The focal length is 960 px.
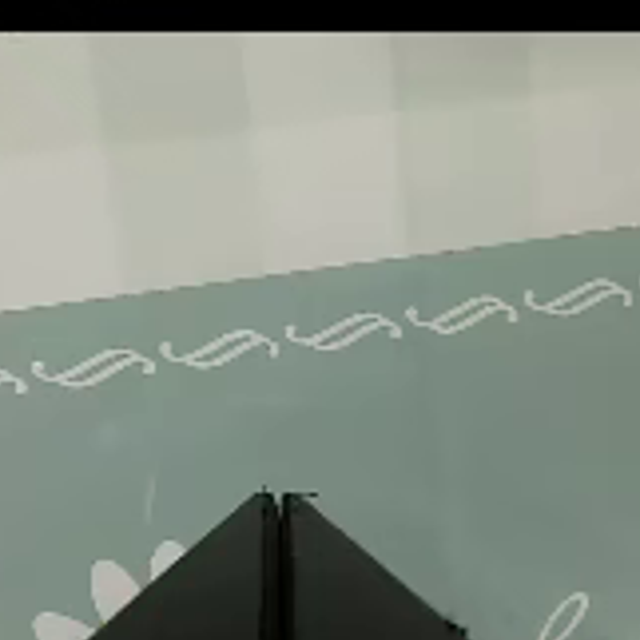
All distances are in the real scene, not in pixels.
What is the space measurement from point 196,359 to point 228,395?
14 millimetres

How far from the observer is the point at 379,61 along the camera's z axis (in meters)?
0.261

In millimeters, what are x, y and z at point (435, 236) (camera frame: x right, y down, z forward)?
(32, -23, 272)

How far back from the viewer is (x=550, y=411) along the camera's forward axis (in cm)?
28.5

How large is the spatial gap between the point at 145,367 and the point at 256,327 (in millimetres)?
33

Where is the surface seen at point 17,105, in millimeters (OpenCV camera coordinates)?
(-77, -55, 247)

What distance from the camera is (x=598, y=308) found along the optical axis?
28.4 cm

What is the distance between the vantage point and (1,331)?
0.835ft

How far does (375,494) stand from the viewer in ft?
0.917

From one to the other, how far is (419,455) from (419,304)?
4.5 cm

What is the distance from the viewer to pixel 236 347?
26.6 cm

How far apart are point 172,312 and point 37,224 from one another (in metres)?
0.042

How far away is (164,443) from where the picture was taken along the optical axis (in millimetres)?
267

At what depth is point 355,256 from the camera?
26.9cm

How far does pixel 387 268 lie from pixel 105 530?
109 mm

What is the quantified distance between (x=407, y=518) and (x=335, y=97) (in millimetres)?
123

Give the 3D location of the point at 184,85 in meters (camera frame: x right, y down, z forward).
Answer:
(-0.035, -0.061, 0.253)

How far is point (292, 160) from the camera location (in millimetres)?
261
